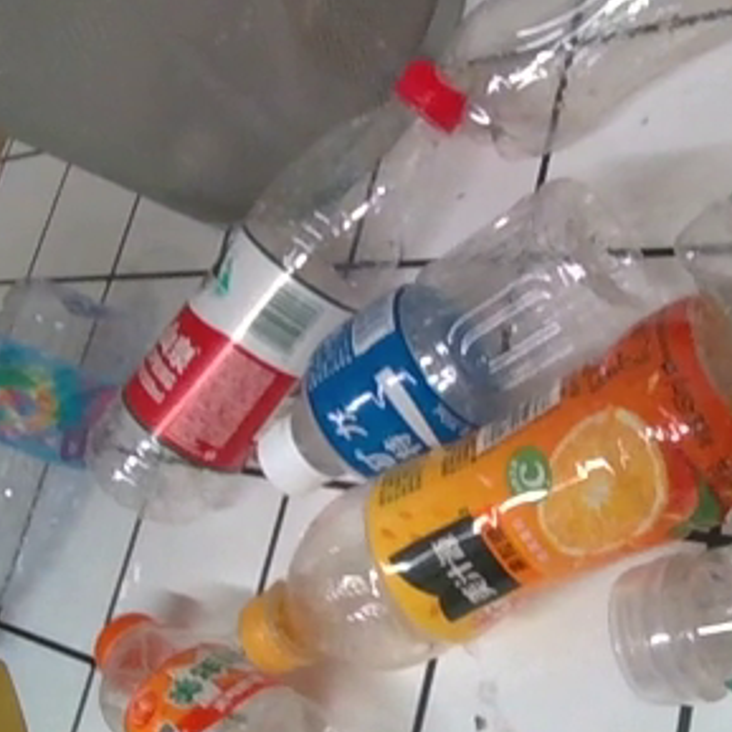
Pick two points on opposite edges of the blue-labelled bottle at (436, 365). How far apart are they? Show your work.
Actual span ~ 15.7 cm
Opposite edges: (272, 478), (619, 241)
Apparent span = sqrt((619 - 272)**2 + (478 - 241)**2) = 420 px
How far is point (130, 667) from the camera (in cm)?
37.9
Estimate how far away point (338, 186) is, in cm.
43.4
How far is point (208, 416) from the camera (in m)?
0.41
